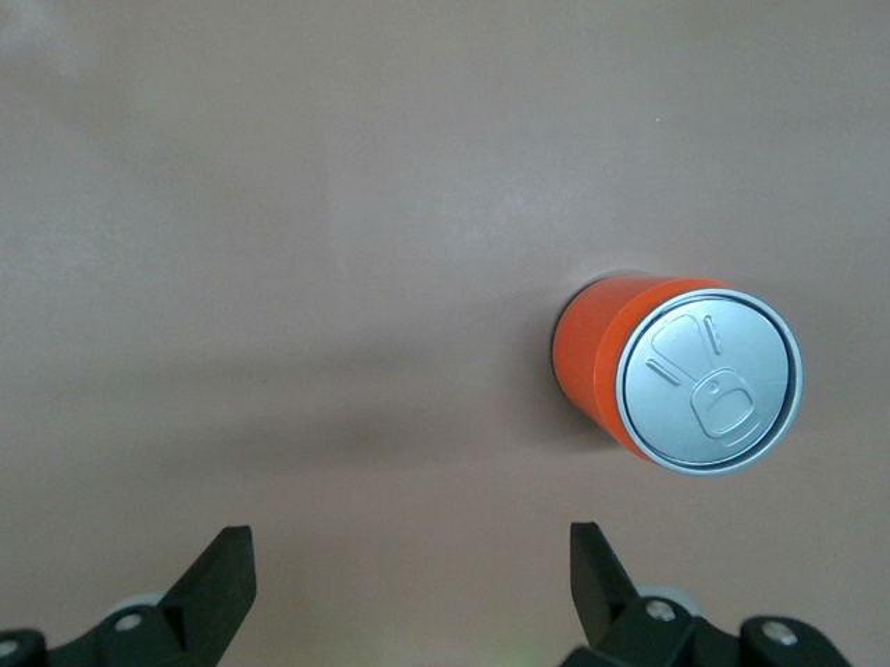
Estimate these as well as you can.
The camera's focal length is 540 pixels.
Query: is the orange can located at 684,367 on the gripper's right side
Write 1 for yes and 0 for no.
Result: 1
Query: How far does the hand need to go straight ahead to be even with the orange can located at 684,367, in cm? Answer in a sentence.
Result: For the fingertips to be even with the orange can located at 684,367, the arm must advance 29.2 centimeters.
